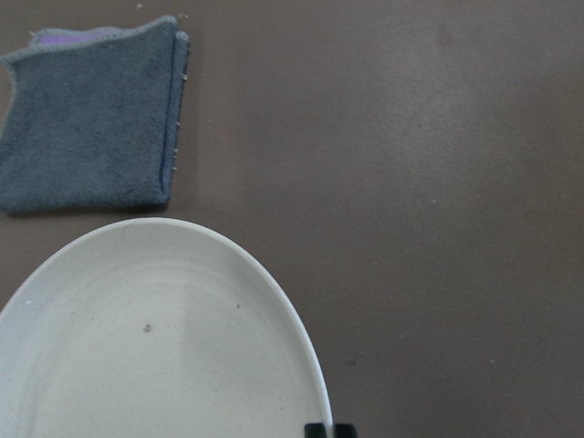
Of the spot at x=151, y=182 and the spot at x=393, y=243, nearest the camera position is the spot at x=393, y=243.
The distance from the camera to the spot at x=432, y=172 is 0.234m.
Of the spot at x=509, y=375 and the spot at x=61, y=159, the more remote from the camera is the spot at x=61, y=159.
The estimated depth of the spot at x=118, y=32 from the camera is 0.321m.
